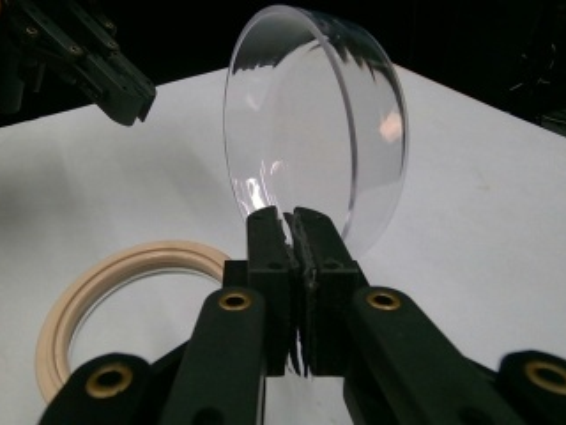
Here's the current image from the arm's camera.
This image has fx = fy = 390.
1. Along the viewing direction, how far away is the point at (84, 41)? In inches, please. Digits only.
8.7
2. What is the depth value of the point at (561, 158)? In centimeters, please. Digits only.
36.1
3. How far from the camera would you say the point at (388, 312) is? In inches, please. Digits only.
2.6
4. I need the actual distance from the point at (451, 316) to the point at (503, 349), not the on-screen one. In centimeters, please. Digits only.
3.0
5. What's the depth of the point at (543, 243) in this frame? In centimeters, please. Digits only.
28.5
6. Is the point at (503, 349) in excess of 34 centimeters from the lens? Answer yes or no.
No.
